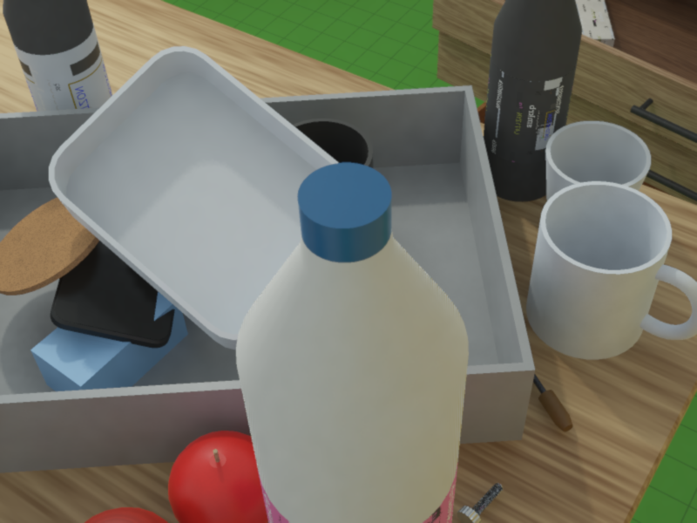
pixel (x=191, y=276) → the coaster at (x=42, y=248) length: 11.0 cm
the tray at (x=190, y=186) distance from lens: 61.6 cm
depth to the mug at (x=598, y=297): 59.0 cm
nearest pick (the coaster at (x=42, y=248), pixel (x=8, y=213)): The coaster at (x=42, y=248)
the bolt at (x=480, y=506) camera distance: 55.9 cm
